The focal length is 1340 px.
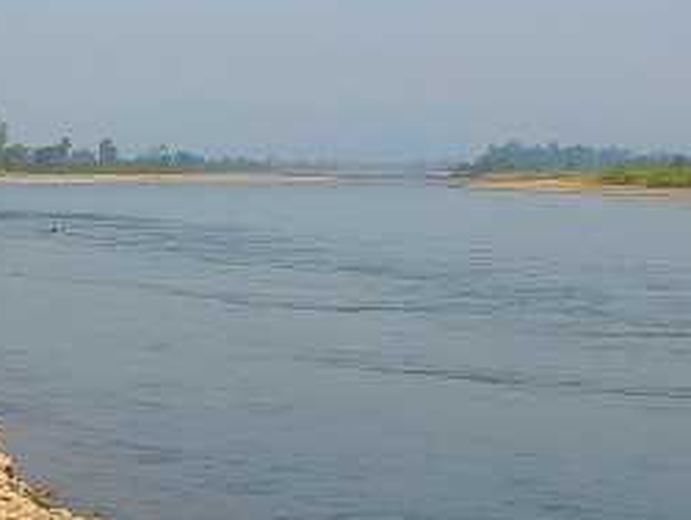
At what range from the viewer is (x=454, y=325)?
114 feet

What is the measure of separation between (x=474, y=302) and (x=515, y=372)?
12.4 meters

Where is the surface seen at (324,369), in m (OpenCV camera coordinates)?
(-0.43, 2.16, 27.17)

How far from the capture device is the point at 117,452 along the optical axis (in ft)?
63.0

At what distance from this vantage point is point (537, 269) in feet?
168

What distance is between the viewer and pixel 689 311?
37.6 meters

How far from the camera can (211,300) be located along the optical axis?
131ft

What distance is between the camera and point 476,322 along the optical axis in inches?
1386

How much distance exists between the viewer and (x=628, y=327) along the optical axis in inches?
1345

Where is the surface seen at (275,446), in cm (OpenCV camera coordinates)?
(-104, 271, 1990)

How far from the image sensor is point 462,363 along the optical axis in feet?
92.6

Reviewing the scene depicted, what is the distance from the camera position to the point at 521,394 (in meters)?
24.8

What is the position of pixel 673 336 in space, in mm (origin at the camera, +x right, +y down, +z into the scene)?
(7808, 1779, 32799)
